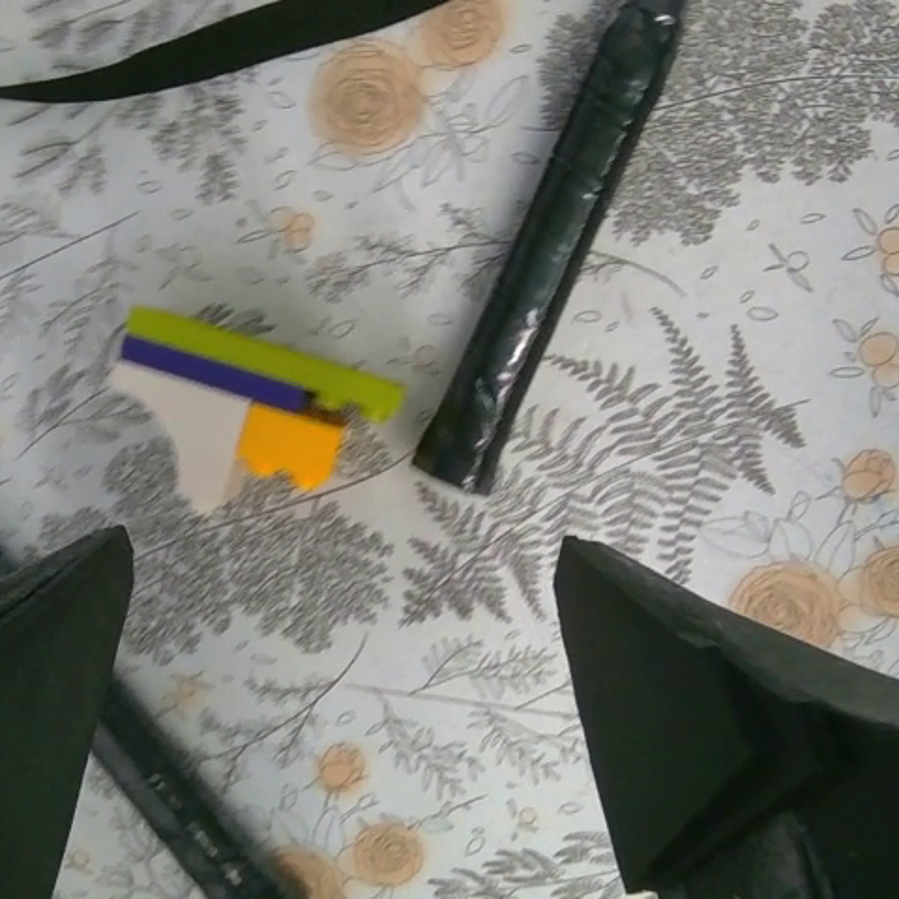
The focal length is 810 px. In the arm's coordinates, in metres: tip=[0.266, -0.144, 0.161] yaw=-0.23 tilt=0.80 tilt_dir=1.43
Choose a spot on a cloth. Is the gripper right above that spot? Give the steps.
Cloth: at (830, 422)
Spot straight below the gripper: (381, 480)
Offset right in the image ≈ 0.157 m
Offset up in the image ≈ 0.022 m
Image right, in the arm's axes = (cos(yaw), sin(yaw)) = (cos(-0.23), sin(-0.23)) = (0.974, -0.228)
Image up, in the arm's axes = (-sin(yaw), cos(yaw)) = (0.228, 0.974)
Move = offset right × image right + offset up × image up = 0.157 × (0.974, -0.228) + 0.022 × (0.228, 0.974) = (0.158, -0.014) m
Goal = tip + move = (0.266, -0.144) + (0.158, -0.014) = (0.424, -0.158) m
Length of the move = √(0.158² + (-0.014)²) = 0.159 m
Lined up (within 0.02 m)? 0.159 ≥ 0.02, so no
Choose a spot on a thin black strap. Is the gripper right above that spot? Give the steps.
Thin black strap: at (218, 55)
Spot straight below the gripper: (381, 480)
Offset right in the image ≈ -0.059 m
Offset up in the image ≈ 0.152 m
Image right, in the arm's axes = (cos(yaw), sin(yaw)) = (cos(-0.23), sin(-0.23)) = (0.974, -0.228)
Image up, in the arm's axes = (-sin(yaw), cos(yaw)) = (0.228, 0.974)
Move = offset right × image right + offset up × image up = -0.059 × (0.974, -0.228) + 0.152 × (0.228, 0.974) = (-0.023, 0.161) m
Goal = tip + move = (0.266, -0.144) + (-0.023, 0.161) = (0.243, 0.017) m
Length of the move = √((-0.023)² + 0.161²) = 0.163 m
Lined up (within 0.02 m)? 0.163 ≥ 0.02, so no
